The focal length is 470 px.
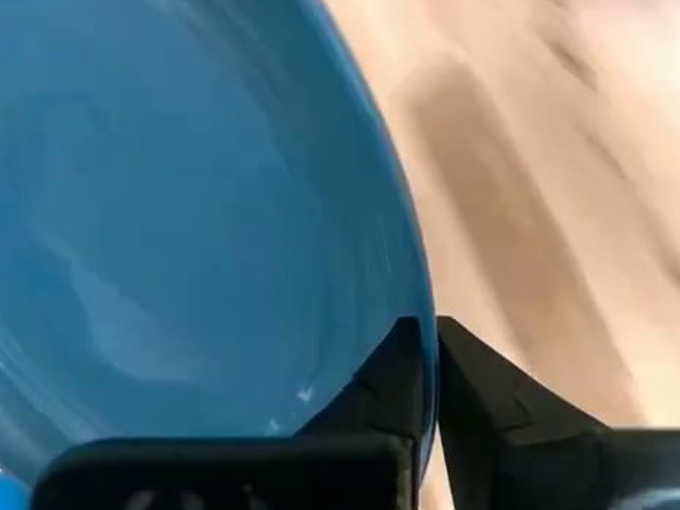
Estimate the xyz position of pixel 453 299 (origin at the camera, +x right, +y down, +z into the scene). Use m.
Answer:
(0.061, 0.024, 0.247)

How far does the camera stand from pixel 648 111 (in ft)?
0.57

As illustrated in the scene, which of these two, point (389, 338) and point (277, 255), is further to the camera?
point (277, 255)

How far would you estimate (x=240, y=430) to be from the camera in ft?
0.49

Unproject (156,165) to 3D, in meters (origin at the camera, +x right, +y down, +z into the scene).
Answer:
(-0.051, -0.025, 0.136)

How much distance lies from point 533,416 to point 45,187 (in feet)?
0.51

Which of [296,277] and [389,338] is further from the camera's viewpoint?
[296,277]

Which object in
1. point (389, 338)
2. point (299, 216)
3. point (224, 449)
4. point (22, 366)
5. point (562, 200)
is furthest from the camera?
point (562, 200)

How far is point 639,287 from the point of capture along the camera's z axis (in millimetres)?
184

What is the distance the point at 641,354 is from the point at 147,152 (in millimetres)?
200

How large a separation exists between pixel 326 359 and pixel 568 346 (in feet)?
0.44

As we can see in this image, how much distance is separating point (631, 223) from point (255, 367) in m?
0.16

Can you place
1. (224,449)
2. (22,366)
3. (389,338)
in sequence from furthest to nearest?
(22,366), (389,338), (224,449)

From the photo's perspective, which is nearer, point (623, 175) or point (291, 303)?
point (291, 303)

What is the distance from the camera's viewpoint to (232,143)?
0.12 metres

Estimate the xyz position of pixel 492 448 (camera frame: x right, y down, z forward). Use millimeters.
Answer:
(20, 25, 59)

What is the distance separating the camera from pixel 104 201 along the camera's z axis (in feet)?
0.48

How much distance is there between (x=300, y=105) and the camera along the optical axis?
0.371 feet

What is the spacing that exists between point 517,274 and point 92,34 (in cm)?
18.8

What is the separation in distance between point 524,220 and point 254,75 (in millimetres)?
148

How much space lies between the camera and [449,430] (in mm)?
82

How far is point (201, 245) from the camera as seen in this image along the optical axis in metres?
0.14

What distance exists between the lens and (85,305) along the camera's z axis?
161 millimetres
